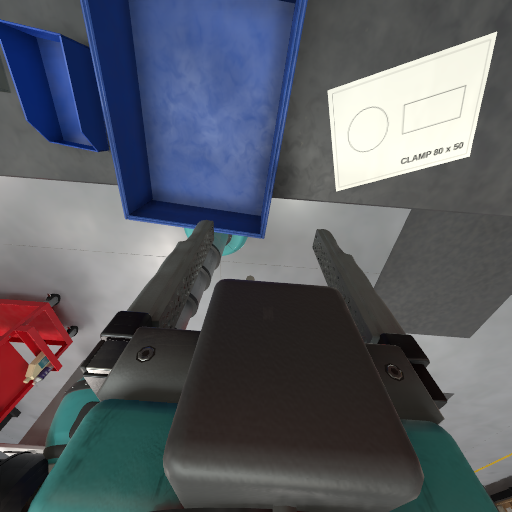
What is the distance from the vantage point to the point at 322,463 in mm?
24

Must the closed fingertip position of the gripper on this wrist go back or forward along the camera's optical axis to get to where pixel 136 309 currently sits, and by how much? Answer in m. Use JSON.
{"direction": "back", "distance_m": 0.087}

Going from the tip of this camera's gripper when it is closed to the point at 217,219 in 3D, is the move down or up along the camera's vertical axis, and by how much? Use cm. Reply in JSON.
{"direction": "up", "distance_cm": 7.1}

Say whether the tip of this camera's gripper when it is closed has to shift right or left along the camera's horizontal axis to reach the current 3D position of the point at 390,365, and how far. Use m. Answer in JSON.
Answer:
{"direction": "right", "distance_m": 0.031}

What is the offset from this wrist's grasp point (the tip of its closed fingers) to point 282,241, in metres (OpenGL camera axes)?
(0.193, 0.091, -1.390)

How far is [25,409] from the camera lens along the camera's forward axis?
3.291 meters

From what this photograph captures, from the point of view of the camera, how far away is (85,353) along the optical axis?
2.419 metres

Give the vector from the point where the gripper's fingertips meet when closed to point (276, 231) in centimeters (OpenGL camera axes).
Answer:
(14.4, 16.2, -134.9)

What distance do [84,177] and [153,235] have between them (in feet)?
3.595

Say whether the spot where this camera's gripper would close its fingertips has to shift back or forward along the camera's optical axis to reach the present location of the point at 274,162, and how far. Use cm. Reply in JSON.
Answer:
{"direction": "forward", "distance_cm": 21.8}

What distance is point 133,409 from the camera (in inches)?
1.75

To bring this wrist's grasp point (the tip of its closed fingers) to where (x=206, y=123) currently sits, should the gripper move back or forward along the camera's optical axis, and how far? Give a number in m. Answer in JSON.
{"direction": "forward", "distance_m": 0.287}

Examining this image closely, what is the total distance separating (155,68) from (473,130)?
677 millimetres

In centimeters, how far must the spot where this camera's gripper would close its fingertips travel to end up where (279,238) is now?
139.3

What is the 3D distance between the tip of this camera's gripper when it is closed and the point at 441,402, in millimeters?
132

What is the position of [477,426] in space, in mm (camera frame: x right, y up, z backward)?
(3252, -2503, -3039)

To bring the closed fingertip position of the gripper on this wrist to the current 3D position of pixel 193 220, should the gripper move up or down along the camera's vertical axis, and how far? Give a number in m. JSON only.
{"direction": "up", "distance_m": 0.064}

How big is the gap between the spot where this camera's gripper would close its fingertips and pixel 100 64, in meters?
0.407

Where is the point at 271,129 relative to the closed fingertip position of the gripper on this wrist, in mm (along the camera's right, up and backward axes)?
(28, 261, -288)

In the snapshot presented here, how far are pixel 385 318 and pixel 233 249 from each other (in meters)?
1.083
